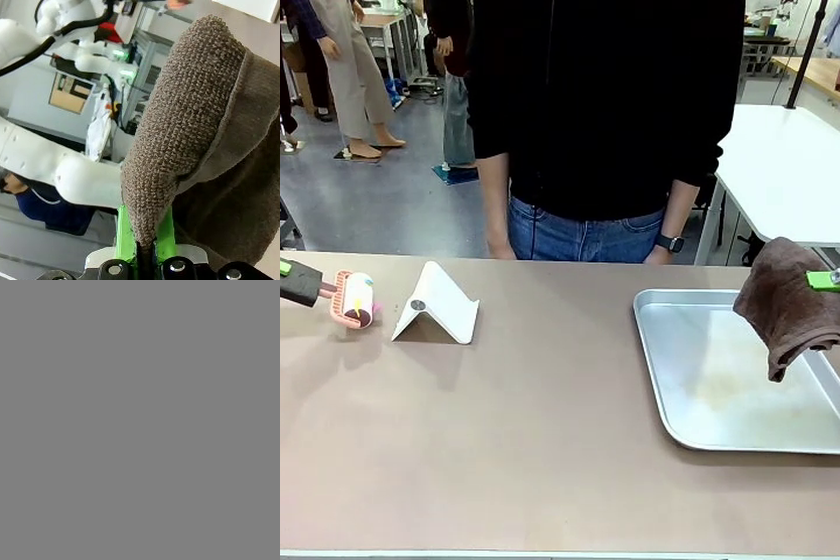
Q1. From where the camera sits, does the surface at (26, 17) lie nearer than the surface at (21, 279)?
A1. nope

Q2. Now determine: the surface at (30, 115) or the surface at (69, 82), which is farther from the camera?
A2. surface at (30, 115)

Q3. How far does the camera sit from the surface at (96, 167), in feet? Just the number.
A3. 2.8

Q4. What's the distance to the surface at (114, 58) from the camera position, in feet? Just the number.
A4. 8.0

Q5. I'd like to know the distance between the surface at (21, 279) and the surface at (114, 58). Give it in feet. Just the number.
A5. 7.6

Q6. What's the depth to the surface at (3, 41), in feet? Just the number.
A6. 3.0

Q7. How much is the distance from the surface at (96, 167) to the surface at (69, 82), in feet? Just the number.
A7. 7.5

